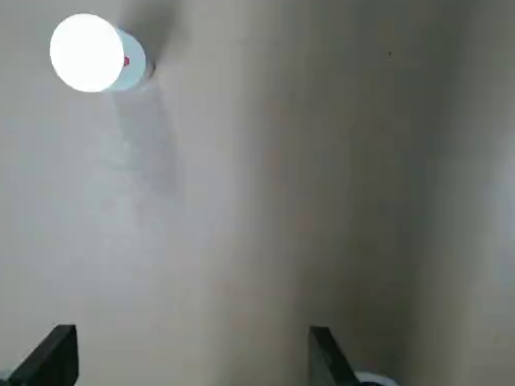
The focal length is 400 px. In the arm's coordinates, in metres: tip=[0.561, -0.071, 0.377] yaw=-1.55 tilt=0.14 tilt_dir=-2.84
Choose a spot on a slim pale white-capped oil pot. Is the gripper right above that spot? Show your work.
Slim pale white-capped oil pot: at (96, 54)
Spot straight below the gripper: (203, 168)
Gap right in the image ≈ -0.083 m
Gap up in the image ≈ 0.124 m
Image right, in the arm's axes = (cos(yaw), sin(yaw)) = (cos(-1.55), sin(-1.55)) = (0.021, -1.000)
Image up, in the arm's axes = (-sin(yaw), cos(yaw)) = (1.000, 0.021)
Move = gap right * image right + gap up * image up = -0.083 * (0.021, -1.000) + 0.124 * (1.000, 0.021) = (0.122, 0.086) m
Target = tip + move = (0.561, -0.071) + (0.122, 0.086) = (0.683, 0.015) m
Distance to move = sqrt(0.122^2 + 0.086^2) = 0.149 m
Lined up (within 0.02 m)? 0.149 >= 0.02, so no
